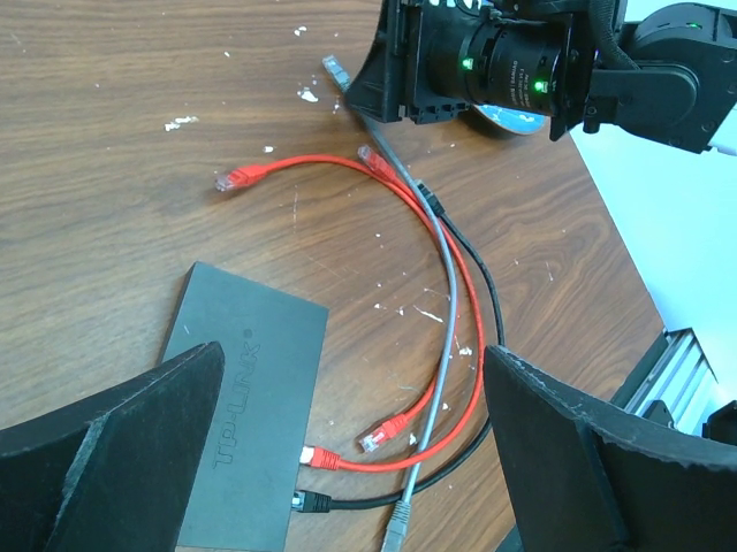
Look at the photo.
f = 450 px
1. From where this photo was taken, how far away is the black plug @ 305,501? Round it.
That's 29 centimetres.
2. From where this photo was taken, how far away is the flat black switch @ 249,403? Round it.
That's 28 centimetres.
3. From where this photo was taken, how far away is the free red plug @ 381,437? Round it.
That's 34 centimetres.
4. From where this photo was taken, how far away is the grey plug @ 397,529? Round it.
That's 32 centimetres.
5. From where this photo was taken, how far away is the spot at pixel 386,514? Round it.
That's 34 centimetres.
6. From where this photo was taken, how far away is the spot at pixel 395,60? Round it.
That's 34 centimetres.
